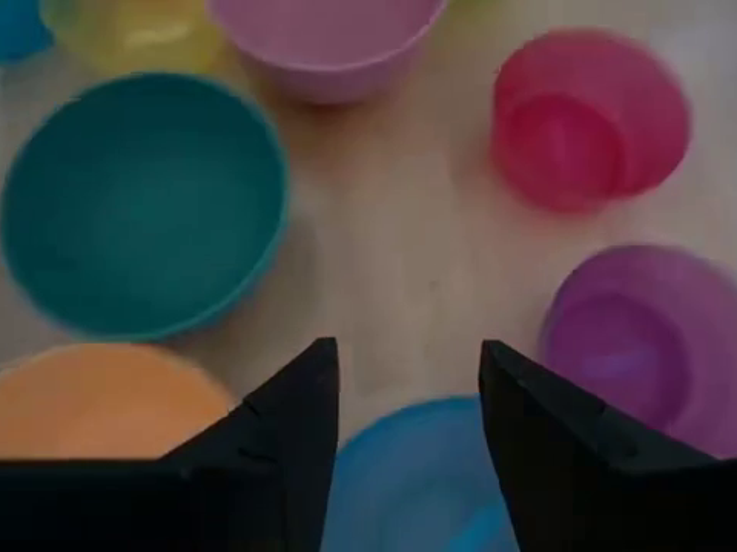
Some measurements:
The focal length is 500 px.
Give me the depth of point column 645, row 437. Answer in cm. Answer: 6.4 cm
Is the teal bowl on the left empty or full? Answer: It looks empty.
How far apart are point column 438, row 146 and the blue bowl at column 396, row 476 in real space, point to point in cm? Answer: 21.4 cm
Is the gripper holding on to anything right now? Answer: No, there is nothing held between its open fingers.
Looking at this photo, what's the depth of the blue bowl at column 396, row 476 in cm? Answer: 27.0 cm
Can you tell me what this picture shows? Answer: Several colourful bowls and cups are spread out on a pale surface, with two dark gripper fingers reaching in from the bottom edge.
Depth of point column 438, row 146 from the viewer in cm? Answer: 34.6 cm
